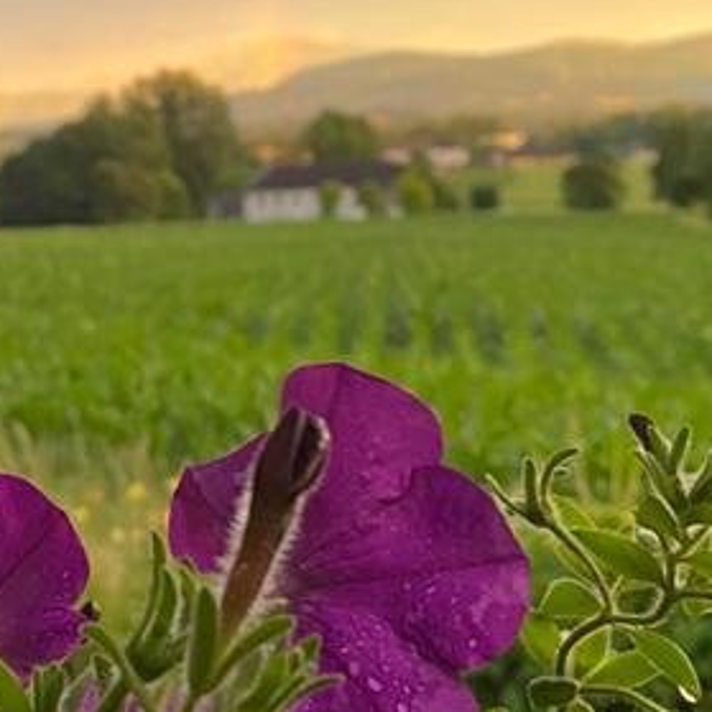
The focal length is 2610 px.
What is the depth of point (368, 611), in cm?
43.1
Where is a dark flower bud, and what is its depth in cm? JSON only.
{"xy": [274, 506], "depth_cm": 39.1}
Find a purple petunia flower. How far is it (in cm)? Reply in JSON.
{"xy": [376, 572], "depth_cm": 42.9}
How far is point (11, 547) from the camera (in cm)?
44.3
